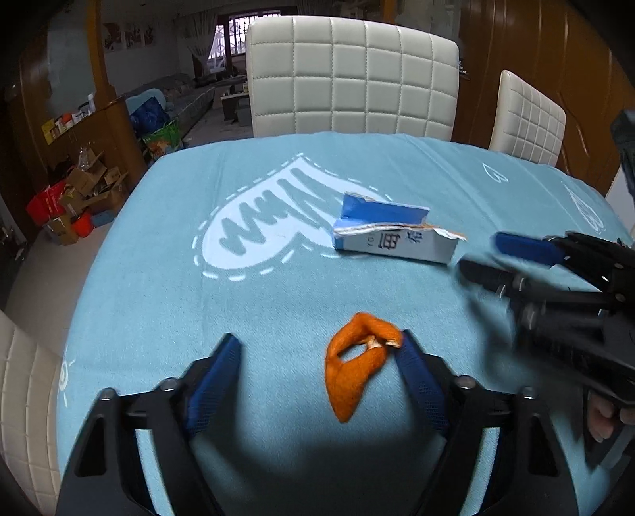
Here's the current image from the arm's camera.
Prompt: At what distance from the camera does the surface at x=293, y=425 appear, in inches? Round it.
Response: Roughly 4 in from the viewpoint.

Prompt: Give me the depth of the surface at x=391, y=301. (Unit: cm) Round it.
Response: The surface at x=391, y=301 sits about 14 cm away.

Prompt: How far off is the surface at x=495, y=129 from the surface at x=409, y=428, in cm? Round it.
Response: About 71 cm apart.

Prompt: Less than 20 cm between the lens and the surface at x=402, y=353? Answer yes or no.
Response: yes

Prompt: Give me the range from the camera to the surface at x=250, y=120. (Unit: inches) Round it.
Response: I'd say 93 in.

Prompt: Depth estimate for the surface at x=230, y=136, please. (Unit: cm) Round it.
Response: The camera is 220 cm from the surface at x=230, y=136.

